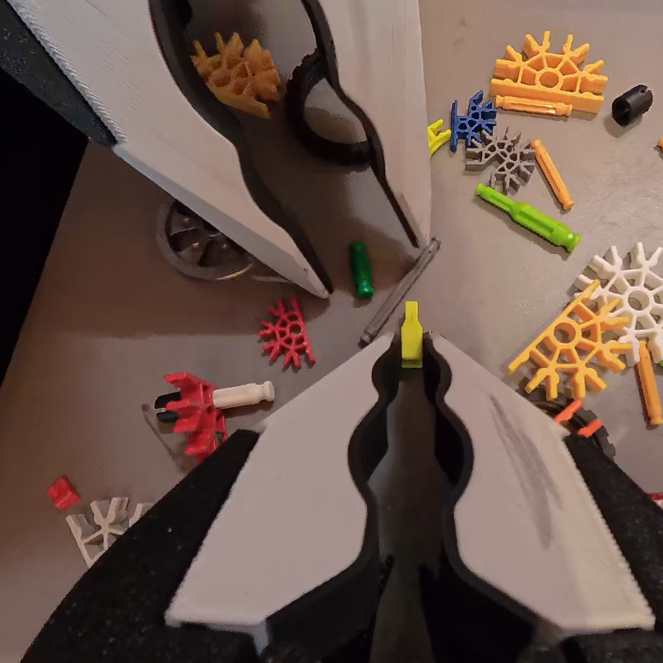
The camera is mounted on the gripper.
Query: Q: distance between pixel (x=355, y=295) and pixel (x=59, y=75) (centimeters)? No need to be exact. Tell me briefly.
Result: The direct distance between pixel (x=355, y=295) and pixel (x=59, y=75) works out to 9 centimeters.
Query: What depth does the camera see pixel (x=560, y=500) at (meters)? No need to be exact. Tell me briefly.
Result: The estimated depth of pixel (x=560, y=500) from the camera is 0.07 meters.
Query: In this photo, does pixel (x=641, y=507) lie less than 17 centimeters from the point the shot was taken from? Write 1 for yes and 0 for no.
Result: 1
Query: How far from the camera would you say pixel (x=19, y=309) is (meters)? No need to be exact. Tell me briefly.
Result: From the lens, pixel (x=19, y=309) is about 0.19 meters away.
